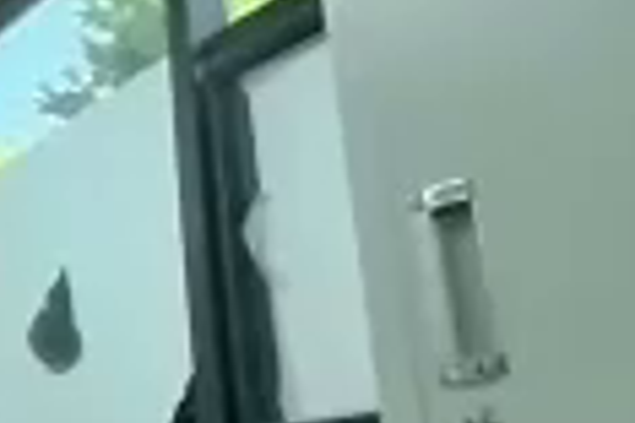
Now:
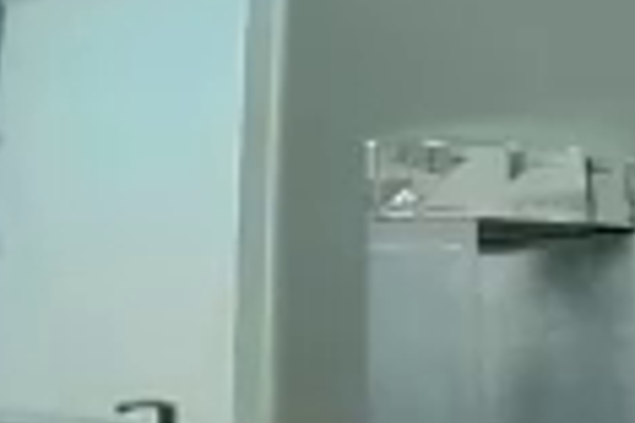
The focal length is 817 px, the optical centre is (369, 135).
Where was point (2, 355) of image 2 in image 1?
[305, 365]
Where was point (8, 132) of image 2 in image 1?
[274, 190]
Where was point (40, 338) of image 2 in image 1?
[330, 346]
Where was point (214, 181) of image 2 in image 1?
hidden
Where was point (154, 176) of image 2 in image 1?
hidden
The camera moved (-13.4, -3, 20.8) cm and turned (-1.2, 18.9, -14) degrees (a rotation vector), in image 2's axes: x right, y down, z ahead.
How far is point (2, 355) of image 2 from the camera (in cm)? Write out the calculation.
In image 1: (305, 365)
Lens distortion: too large to triangulate
Depth by eye ≈ 113.9 cm
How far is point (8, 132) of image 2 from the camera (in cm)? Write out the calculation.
In image 1: (274, 190)
Lens distortion: too large to triangulate
Depth by eye ≈ 124.7 cm
